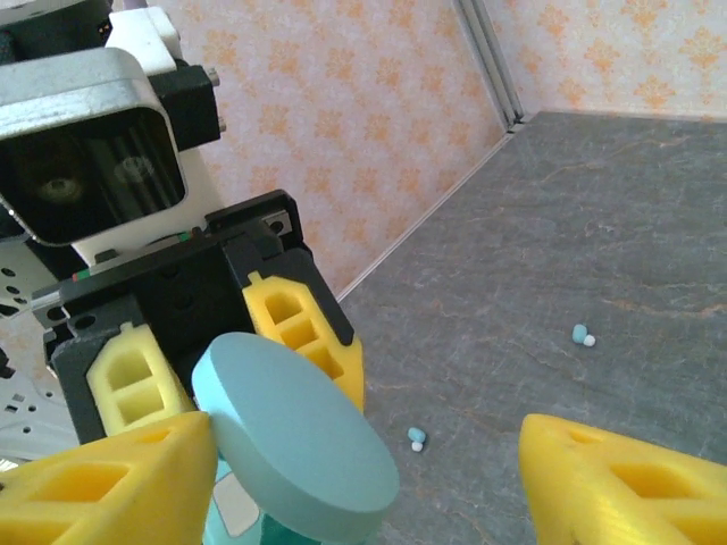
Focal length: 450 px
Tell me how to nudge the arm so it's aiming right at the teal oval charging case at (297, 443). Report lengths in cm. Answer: Left by 1.5 cm, then down by 0.0 cm.
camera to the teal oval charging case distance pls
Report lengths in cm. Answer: 9.2 cm.
